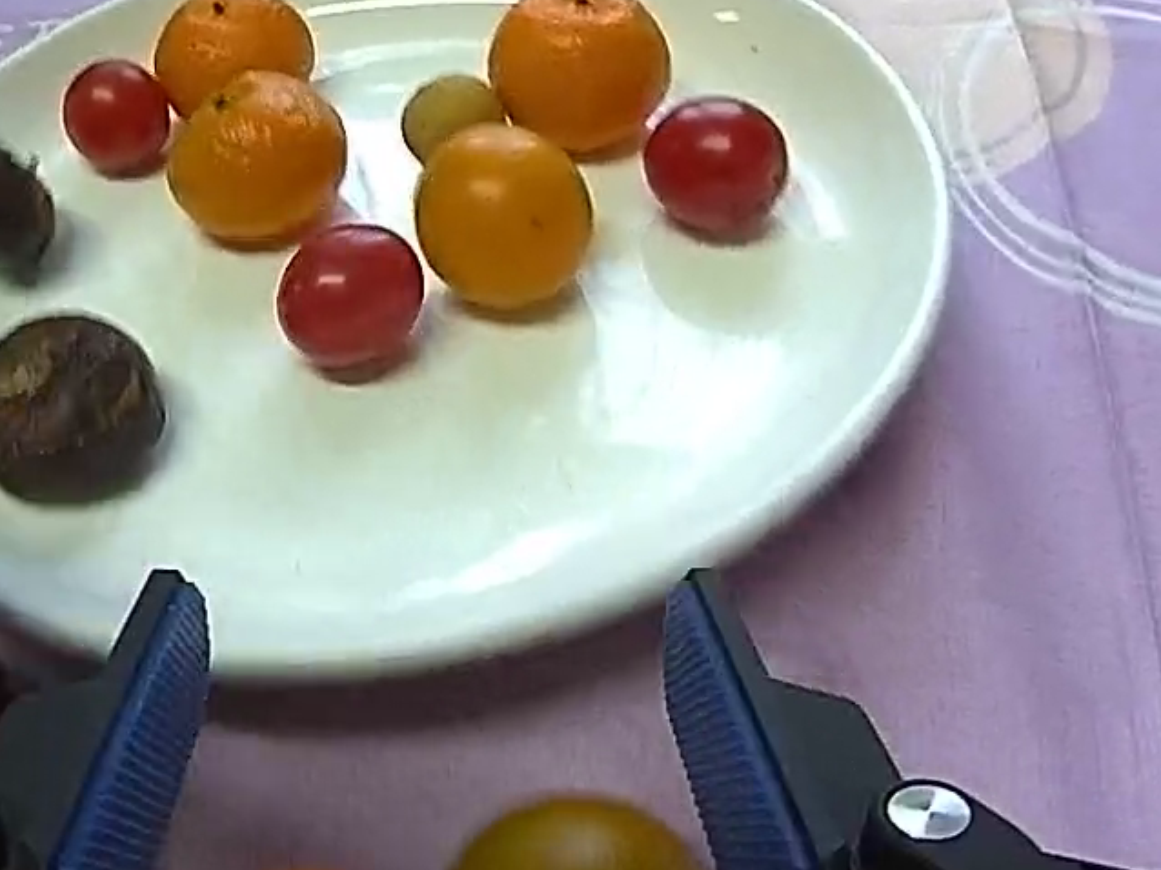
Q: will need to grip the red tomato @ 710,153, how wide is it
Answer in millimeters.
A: roughly 31 mm
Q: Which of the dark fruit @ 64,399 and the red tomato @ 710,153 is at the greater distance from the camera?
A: the red tomato
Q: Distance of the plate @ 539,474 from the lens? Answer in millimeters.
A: roughly 208 mm
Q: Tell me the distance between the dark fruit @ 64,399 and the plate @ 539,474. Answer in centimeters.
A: roughly 9.1 cm
